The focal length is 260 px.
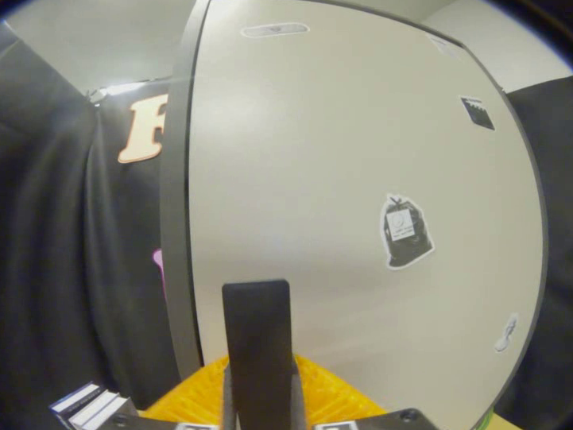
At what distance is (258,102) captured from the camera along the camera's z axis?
0.541 ft

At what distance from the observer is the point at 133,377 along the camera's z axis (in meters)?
0.522

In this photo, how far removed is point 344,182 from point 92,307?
2.594 ft

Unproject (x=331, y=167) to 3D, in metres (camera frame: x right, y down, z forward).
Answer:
(0.028, -0.035, 0.160)

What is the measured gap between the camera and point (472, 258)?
0.158 metres

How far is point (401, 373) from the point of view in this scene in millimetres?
141

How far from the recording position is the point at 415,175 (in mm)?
163

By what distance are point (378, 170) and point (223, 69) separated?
0.468 feet

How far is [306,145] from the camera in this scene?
161 millimetres

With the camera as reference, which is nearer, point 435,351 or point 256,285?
point 256,285

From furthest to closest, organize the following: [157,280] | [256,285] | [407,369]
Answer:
[157,280] → [407,369] → [256,285]

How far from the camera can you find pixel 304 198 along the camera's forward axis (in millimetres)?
155

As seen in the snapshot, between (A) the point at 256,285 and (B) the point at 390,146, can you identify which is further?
(B) the point at 390,146

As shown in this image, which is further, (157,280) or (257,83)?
(157,280)

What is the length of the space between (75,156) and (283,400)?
94.5 cm

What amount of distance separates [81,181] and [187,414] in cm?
88.5

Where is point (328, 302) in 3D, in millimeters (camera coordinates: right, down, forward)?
(26, 59, 146)

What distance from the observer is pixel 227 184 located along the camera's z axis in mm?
154

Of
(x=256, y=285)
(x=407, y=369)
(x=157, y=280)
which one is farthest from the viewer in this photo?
(x=157, y=280)

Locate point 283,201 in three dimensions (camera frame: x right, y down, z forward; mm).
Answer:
(-2, -9, 154)

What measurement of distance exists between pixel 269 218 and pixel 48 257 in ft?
2.450

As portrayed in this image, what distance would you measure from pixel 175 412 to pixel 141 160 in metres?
0.811

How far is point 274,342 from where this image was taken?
0.347 ft
